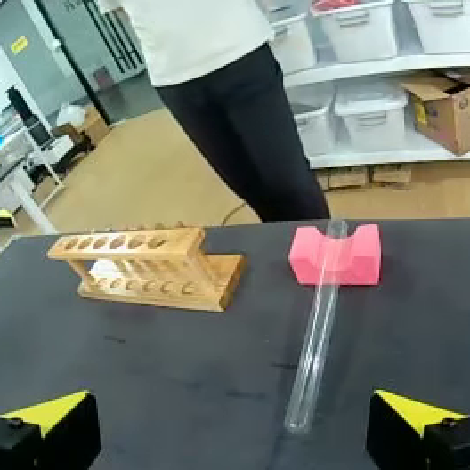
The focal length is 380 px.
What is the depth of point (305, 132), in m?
1.59
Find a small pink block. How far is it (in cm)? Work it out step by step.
Position in the image: (353, 267)
Opposite edges: (291, 254), (380, 254)
Size in pixels = 380 - 291 = 89 px
True size ≈ 8.2 cm
Distance = focal length × true size / size in pixels = 380 × 8.2 / 89 = 35.0 cm
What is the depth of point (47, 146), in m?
3.38
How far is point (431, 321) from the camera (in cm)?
28.6
